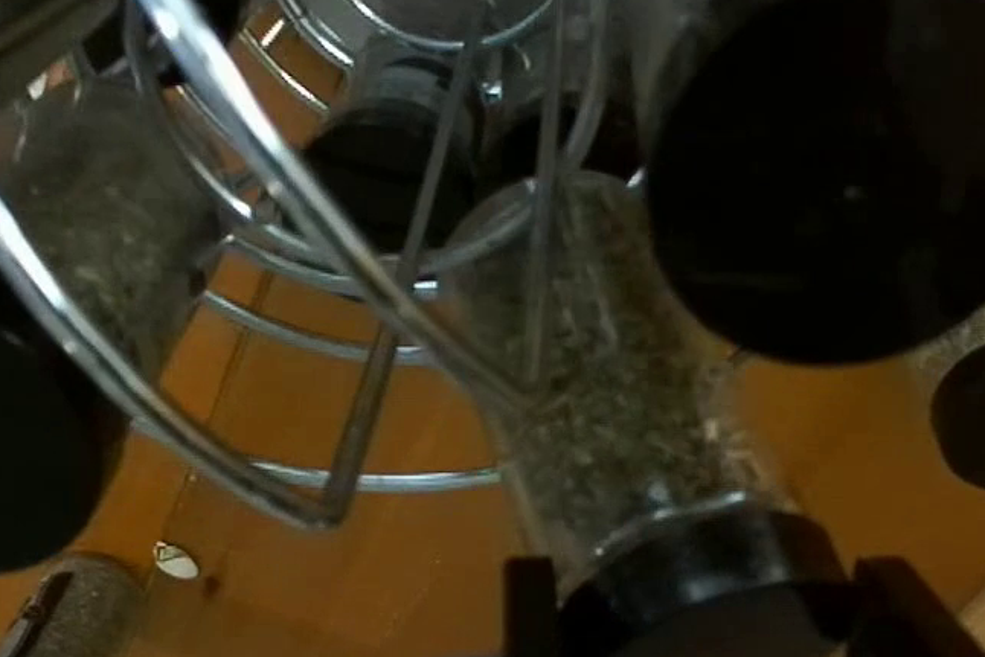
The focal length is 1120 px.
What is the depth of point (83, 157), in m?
0.173
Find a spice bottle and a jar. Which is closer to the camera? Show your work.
Spice bottle: at (850, 87), depth ≈ 11.4 cm
Jar: at (660, 519), depth ≈ 15.7 cm
Depths: 11.4 < 15.7
Closer: spice bottle
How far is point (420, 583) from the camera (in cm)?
47.2
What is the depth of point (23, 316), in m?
0.137
